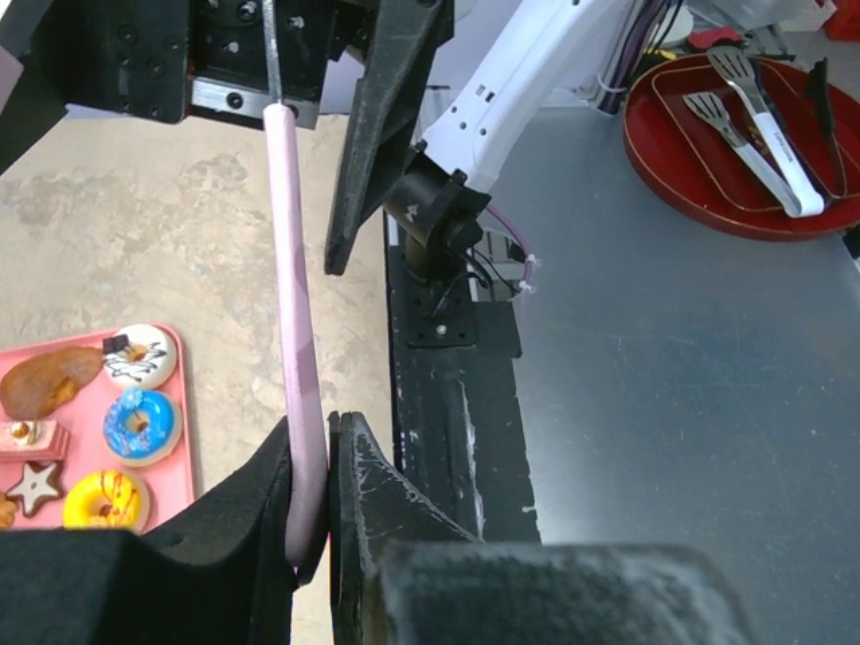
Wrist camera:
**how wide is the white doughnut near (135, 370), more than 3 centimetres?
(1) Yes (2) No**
1

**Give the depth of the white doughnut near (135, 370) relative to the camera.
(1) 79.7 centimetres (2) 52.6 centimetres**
2

